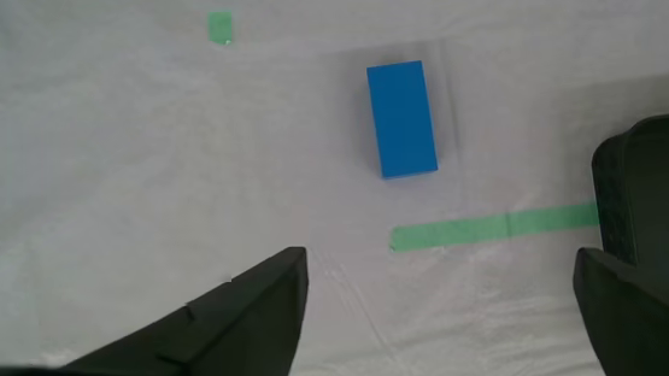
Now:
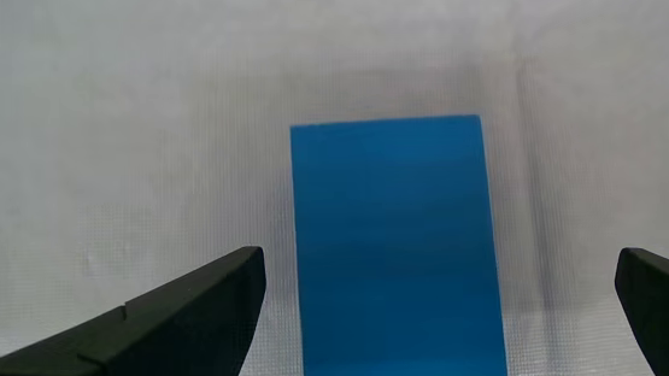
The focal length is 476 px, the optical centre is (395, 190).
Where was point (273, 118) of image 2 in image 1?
[351, 65]
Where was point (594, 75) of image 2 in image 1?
[469, 40]
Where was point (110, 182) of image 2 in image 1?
[296, 92]
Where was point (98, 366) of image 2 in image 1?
on the gripper
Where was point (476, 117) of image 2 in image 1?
[420, 61]
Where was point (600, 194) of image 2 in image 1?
[472, 85]
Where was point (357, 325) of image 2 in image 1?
[389, 123]
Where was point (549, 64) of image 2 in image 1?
[452, 38]
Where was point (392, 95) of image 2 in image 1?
[394, 54]
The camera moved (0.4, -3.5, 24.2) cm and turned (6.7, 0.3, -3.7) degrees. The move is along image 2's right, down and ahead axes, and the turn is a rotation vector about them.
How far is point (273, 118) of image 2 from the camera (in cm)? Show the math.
In image 1: (351, 65)
Lens distortion: small
Corrected for the turn = (351, 65) rotated by (-6.7, -0.3, 3.7) degrees = (356, 120)
Shift in x = 356 - 273 = 83 px
Pixels from centre = 356 - 395 = -39 px
Depth = (focal length * move right - pixels from centre * move ahead) / shift = (476 * 0.4 - (-39) * 24.2) / 83 = (190.4 - (-943.8)) / 83 = 1134.2 / 83 = 13.7 cm
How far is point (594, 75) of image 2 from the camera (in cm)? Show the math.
In image 1: (469, 40)
Lens distortion: small
Corrected for the turn = (469, 40) rotated by (-6.7, -0.3, 3.7) degrees = (472, 104)
Shift in x = 472 - 594 = -122 px
Pixels from centre = 472 - 395 = 77 px
Depth = (focal length * move right - pixels from centre * move ahead) / shift = (476 * 0.4 - 77 * 24.2) / (-122) = (190.4 - 1863.4) / (-122) = -1673 / (-122) = 13.7 cm
